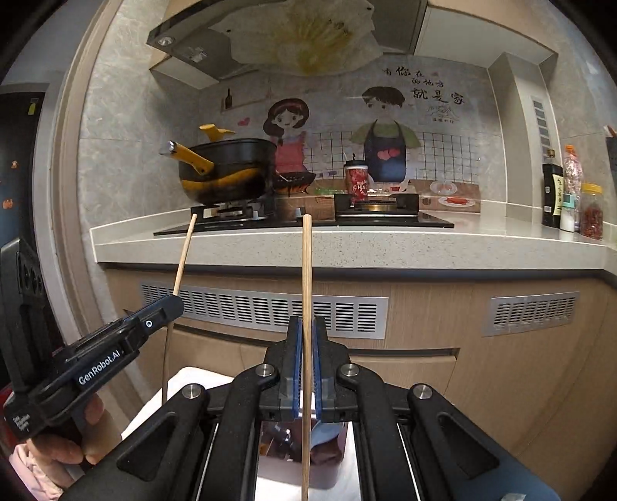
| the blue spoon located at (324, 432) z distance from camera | 26.0 cm |
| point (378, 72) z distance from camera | 69.2 cm |
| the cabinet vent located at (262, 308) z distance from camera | 42.1 cm |
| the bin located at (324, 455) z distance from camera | 22.2 cm |
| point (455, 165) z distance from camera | 73.0 cm |
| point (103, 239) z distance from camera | 53.6 cm |
